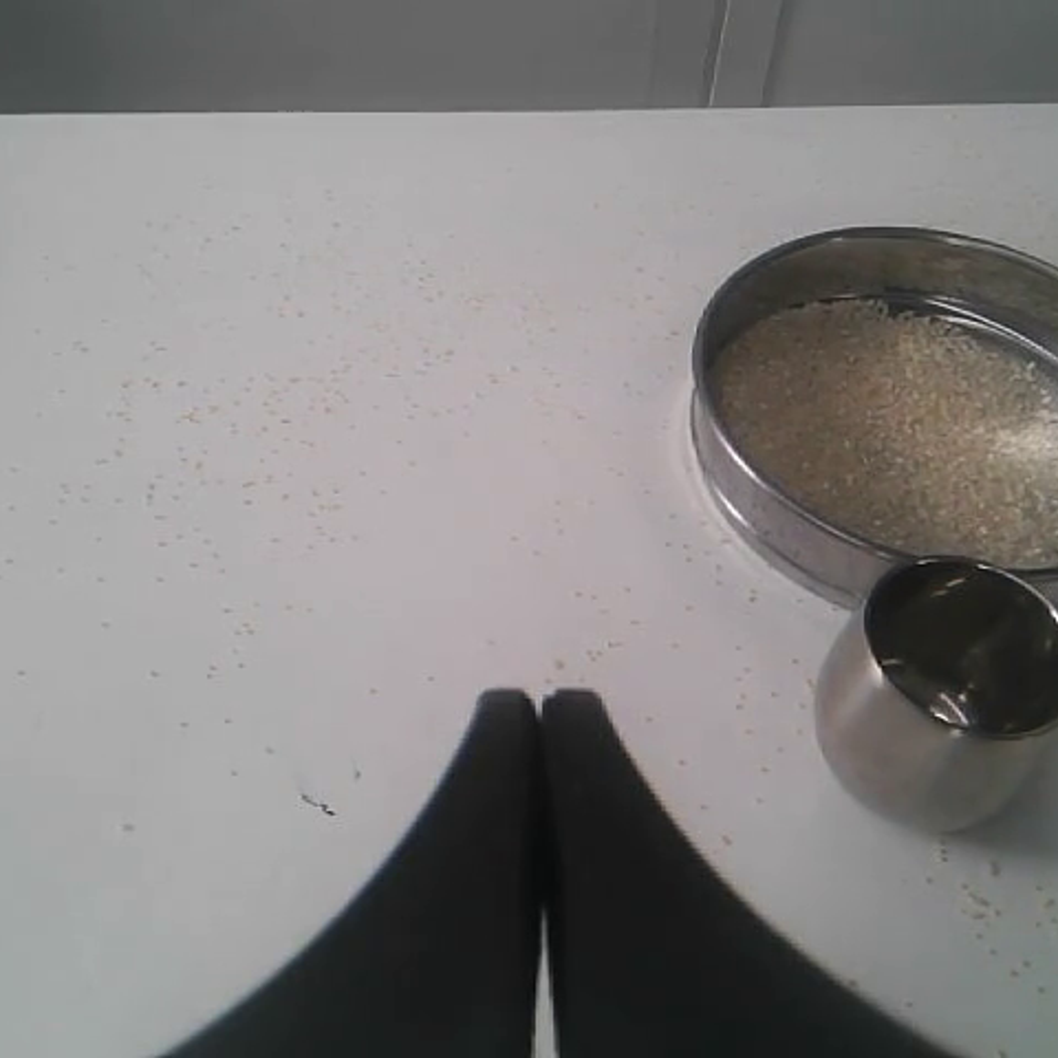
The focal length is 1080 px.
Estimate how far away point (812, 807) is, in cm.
37.7
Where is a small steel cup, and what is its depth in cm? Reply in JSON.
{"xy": [953, 673], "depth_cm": 38.8}
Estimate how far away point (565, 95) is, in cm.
108.5
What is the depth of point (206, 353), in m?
0.523
